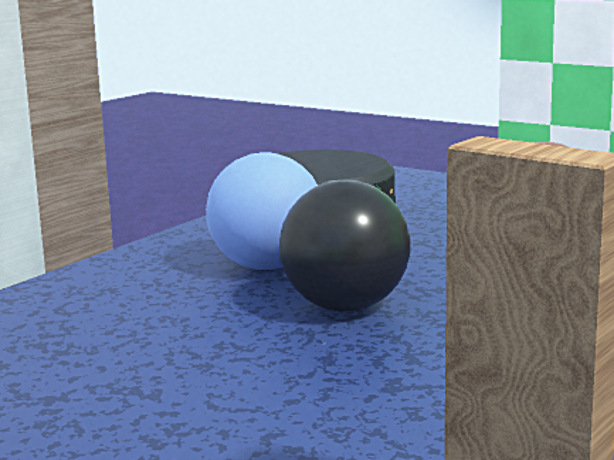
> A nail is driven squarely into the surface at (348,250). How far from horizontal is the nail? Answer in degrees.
13 degrees.
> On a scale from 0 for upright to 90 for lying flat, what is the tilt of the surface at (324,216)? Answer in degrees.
42 degrees.
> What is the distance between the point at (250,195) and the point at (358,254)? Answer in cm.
8 centimeters.
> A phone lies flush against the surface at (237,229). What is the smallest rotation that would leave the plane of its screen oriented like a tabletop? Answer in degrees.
88 degrees.
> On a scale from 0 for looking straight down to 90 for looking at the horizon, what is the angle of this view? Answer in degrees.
73 degrees.
